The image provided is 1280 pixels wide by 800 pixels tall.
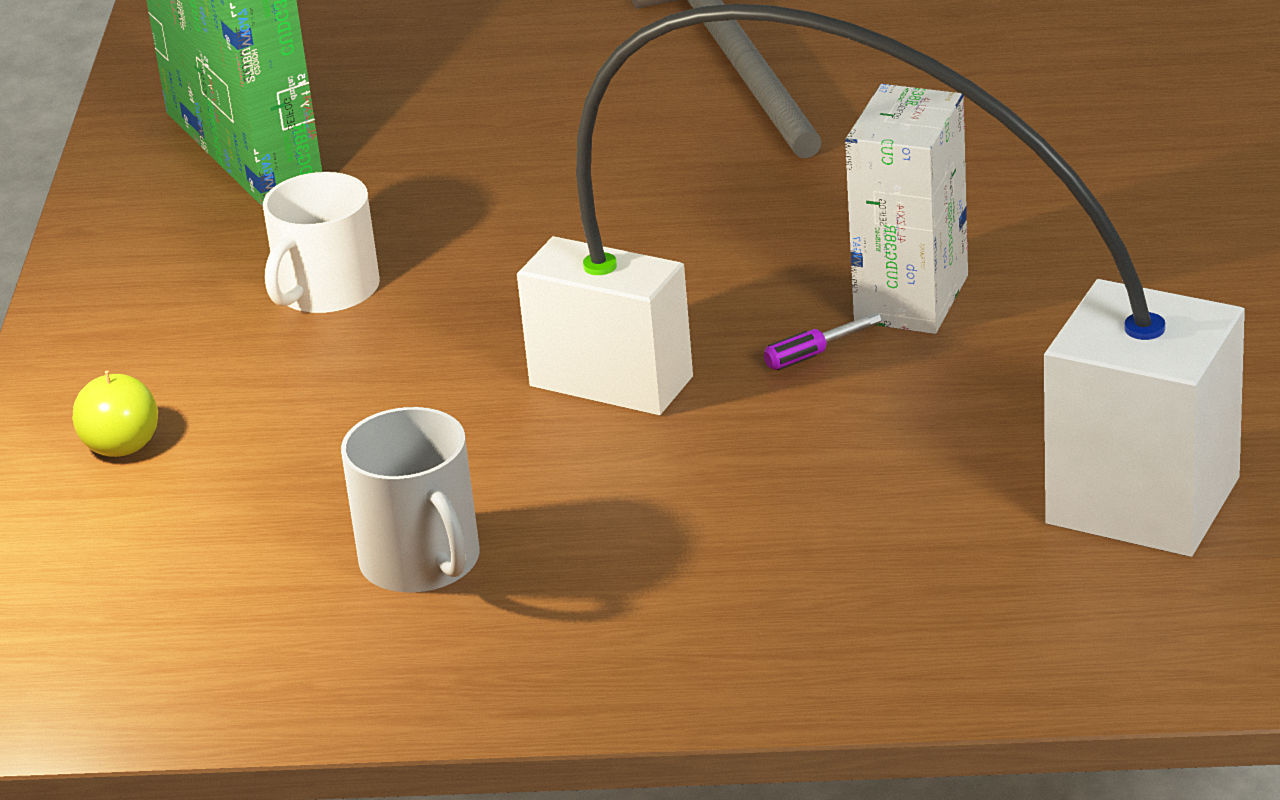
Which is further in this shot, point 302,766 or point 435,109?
point 435,109

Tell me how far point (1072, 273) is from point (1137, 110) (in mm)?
259

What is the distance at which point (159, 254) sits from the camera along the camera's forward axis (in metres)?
2.718

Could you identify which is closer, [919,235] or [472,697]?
[472,697]

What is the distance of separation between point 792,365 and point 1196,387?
0.400 meters

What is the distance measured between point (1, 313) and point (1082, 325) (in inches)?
74.37

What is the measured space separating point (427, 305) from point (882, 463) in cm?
42.4

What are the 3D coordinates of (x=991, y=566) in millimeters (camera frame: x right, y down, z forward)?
(241, 114, 2291)

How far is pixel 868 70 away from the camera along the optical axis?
2881 millimetres

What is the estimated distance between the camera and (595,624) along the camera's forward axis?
2272mm

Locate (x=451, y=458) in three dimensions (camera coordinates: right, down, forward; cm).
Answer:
(-12.9, 4.0, 227.7)

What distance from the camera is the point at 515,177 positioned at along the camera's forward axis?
2776 millimetres

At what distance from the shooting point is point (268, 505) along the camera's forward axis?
241.6 centimetres

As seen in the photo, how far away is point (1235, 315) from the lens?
226.2 cm

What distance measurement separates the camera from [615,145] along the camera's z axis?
2808mm

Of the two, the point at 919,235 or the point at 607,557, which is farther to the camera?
the point at 919,235

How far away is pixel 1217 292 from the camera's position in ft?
8.372

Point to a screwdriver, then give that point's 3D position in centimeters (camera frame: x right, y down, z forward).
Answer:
(811, 343), at (12.9, -4.2, 250.8)
